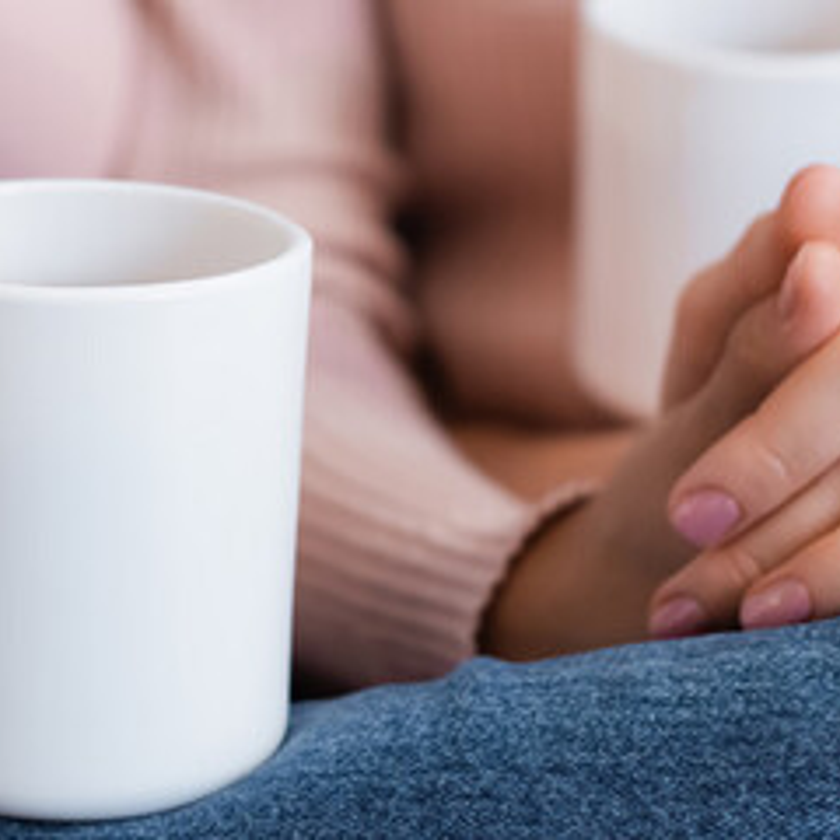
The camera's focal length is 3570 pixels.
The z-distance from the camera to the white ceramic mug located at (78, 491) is 54.8 cm.
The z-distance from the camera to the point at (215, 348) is 54.4 cm.
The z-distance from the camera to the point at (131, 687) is 56.8 cm.
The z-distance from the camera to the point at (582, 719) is 59.0 cm.
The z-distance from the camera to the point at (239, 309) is 54.5 cm.
